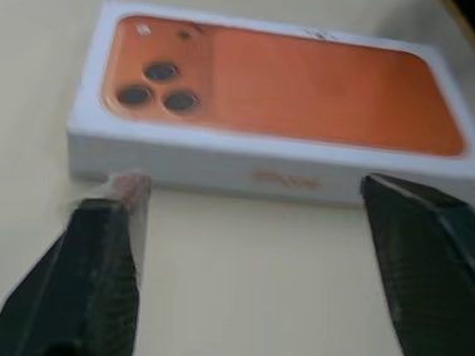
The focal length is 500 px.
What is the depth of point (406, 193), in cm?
8.3
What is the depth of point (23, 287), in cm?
6.7
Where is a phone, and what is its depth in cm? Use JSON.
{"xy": [181, 73], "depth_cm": 20.7}
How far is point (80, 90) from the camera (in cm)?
19.2
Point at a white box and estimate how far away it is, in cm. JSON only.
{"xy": [199, 156], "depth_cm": 18.7}
